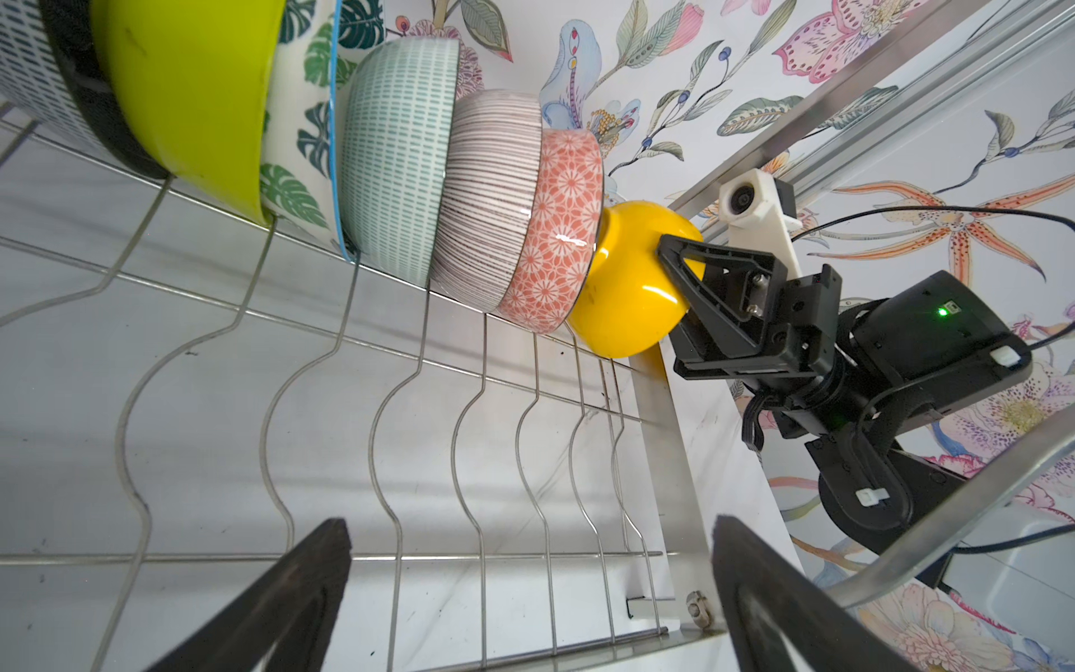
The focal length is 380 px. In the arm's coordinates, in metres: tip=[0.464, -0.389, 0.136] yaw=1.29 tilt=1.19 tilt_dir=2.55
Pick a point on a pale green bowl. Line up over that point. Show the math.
Pale green bowl: at (401, 103)
Going straight down, the gripper lands at: (365, 579)
Error right in the picture ~ -0.060 m (measured parallel to the ground, though from here the point appears right of the landing spot)
Error up in the picture ~ 0.132 m
Picture right, in the arm's axes = (cos(yaw), sin(yaw)) = (cos(1.29), sin(1.29)) = (0.277, 0.961)
Picture up, in the arm's axes = (-sin(yaw), cos(yaw)) = (-0.961, 0.277)
Move = error right * picture right + error up * picture up = -0.060 * (0.277, 0.961) + 0.132 * (-0.961, 0.277) = (-0.143, -0.021) m
New position = tip + move = (0.464, -0.389) + (-0.143, -0.021) = (0.321, -0.410) m
Distance to move = sqrt((-0.143)**2 + (-0.021)**2) = 0.145 m
Lined up before the move (within 0.02 m)? 0.145 >= 0.02, so no
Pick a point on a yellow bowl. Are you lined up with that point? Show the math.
Yellow bowl: at (629, 309)
Going straight down, the gripper lands at: (365, 579)
Error right in the picture ~ 0.098 m
Error up in the picture ~ 0.130 m
Picture right, in the arm's axes = (cos(yaw), sin(yaw)) = (cos(1.29), sin(1.29)) = (0.277, 0.961)
Picture up, in the arm's axes = (-sin(yaw), cos(yaw)) = (-0.961, 0.277)
Move = error right * picture right + error up * picture up = 0.098 * (0.277, 0.961) + 0.130 * (-0.961, 0.277) = (-0.098, 0.130) m
New position = tip + move = (0.464, -0.389) + (-0.098, 0.130) = (0.366, -0.259) m
Distance to move = sqrt((-0.098)**2 + 0.130**2) = 0.163 m
Lined up (within 0.02 m)? 0.163 >= 0.02, so no
